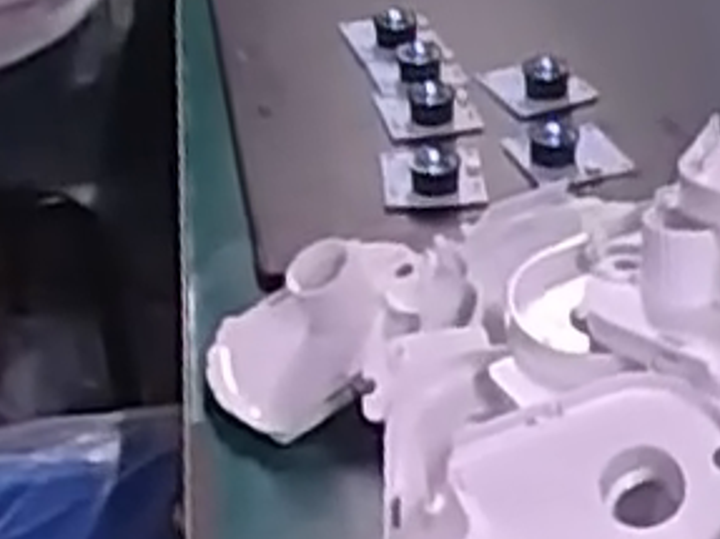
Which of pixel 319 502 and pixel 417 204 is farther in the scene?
pixel 417 204

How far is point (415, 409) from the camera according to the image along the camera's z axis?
495 mm

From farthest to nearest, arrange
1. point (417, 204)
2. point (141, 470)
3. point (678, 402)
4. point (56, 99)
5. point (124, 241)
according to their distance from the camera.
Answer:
point (124, 241), point (56, 99), point (141, 470), point (417, 204), point (678, 402)

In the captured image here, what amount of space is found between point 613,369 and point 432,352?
0.225 ft

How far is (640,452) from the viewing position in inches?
17.72

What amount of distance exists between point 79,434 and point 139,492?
4.0cm

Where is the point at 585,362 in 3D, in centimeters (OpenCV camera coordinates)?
(6.7, 2.7, 47.0)

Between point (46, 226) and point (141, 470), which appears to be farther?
point (46, 226)

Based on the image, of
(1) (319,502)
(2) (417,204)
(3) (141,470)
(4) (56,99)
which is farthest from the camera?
(4) (56,99)

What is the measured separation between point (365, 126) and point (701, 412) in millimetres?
346

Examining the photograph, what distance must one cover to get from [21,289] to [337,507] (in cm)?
111.1

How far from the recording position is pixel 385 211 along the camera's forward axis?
0.688 m

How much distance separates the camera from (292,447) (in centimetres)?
56.5

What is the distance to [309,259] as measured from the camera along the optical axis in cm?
57.8

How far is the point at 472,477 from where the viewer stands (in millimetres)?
453

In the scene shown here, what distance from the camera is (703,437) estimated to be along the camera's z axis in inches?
17.33

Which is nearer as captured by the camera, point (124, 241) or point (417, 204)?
point (417, 204)

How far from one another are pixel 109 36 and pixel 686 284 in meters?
0.767

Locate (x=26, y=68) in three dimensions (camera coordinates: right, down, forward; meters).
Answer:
(-0.235, -0.142, 1.147)

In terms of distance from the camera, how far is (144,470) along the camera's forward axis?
769mm

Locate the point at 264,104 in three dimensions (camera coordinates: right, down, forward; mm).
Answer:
(-45, -78, 758)

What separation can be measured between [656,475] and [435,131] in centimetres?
29.9

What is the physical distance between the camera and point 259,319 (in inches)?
23.52
